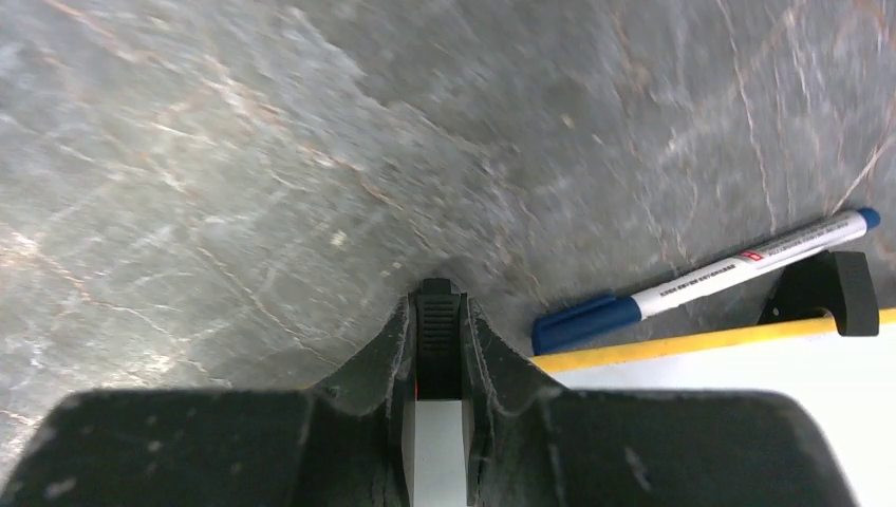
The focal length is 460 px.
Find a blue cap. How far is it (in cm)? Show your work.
Pixel: (604, 314)
Endpoints: (531, 341), (636, 303)
Size in pixels = sqrt((636 - 531)^2 + (341 - 303)^2) = 112 px
True size ≈ 4.1 cm
Depth = focal length * true size / size in pixels = 460 * 4.1 / 112 = 16.8 cm
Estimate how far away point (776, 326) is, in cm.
17.3
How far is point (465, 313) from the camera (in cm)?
12.5
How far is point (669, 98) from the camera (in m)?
0.134
